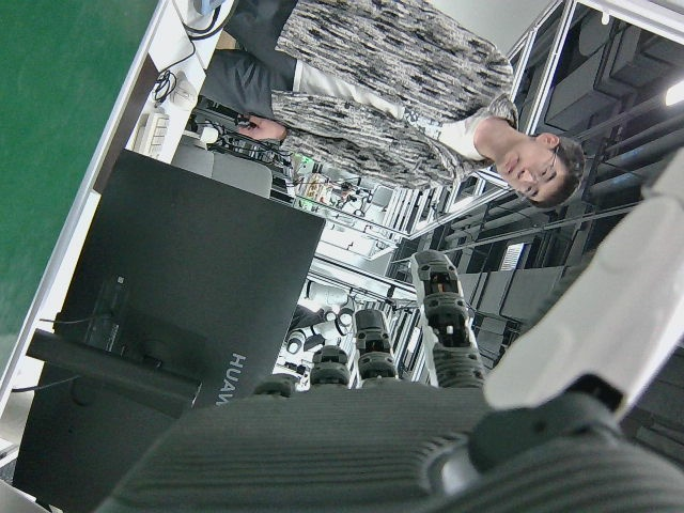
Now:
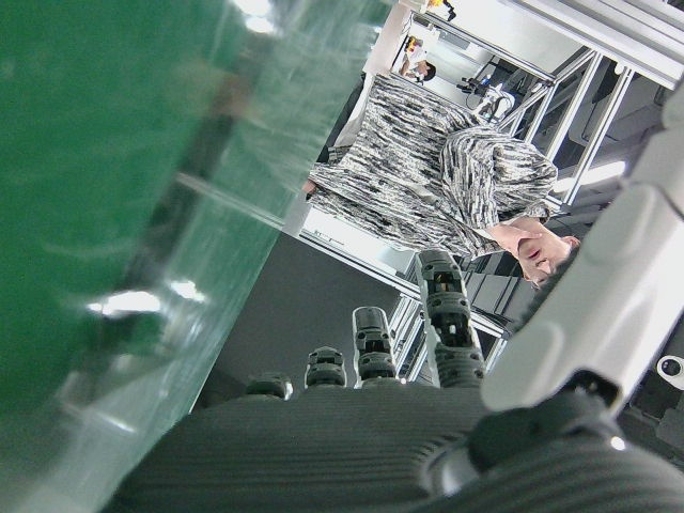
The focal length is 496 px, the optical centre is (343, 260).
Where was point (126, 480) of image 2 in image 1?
on the gripper
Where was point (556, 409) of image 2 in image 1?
on the gripper
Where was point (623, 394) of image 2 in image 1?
on the gripper
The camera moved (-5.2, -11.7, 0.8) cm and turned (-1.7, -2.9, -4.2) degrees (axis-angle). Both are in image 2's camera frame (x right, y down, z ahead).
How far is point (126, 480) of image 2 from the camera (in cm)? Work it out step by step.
In image 1: it moves with the camera, so can't triangulate
Estimated depth ≈ 8.1 cm
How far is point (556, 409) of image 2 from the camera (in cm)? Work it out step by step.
In image 1: it moves with the camera, so can't triangulate
Estimated depth ≈ 7.0 cm
